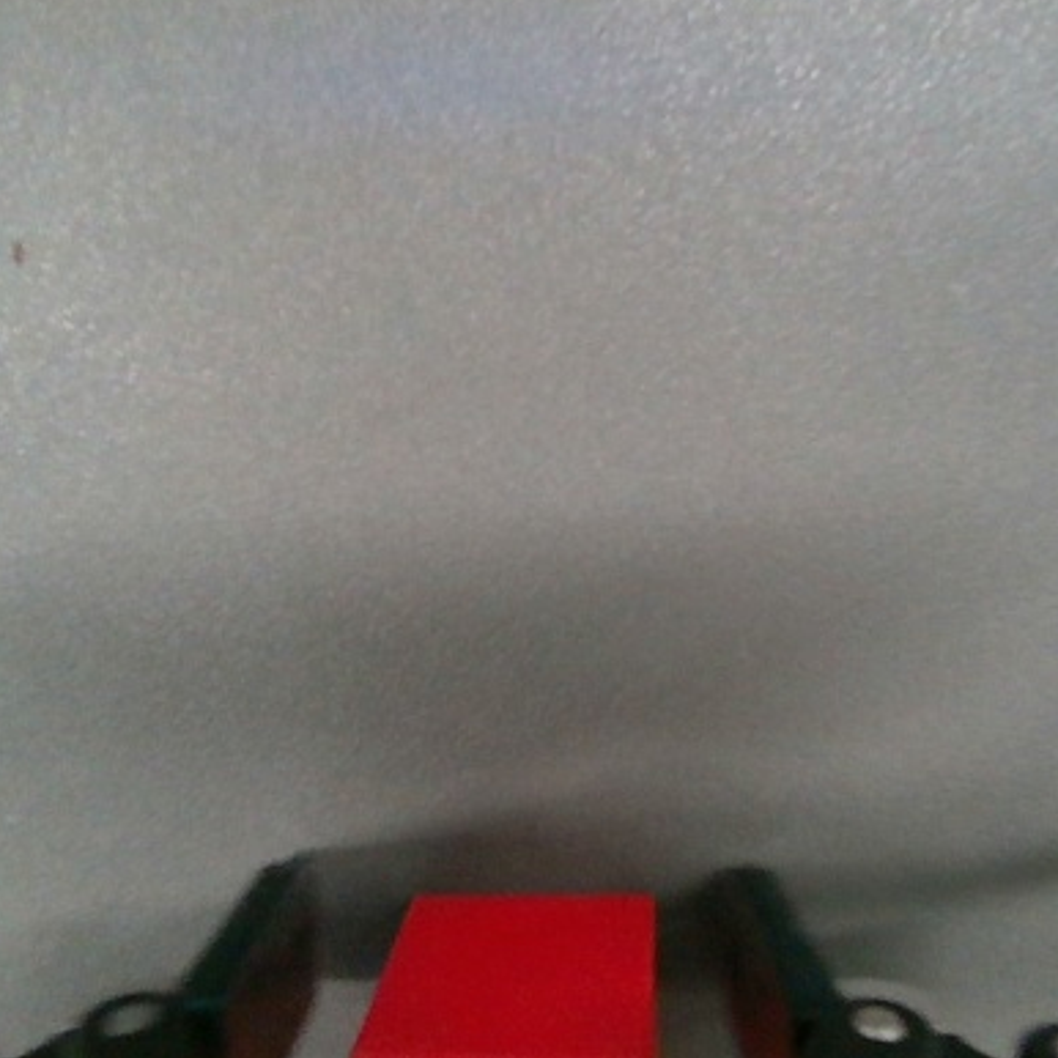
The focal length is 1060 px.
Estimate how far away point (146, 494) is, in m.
0.139
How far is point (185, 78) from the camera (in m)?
0.127
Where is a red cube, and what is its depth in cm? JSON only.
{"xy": [505, 1040], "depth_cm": 11.8}
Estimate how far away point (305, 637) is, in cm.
14.2
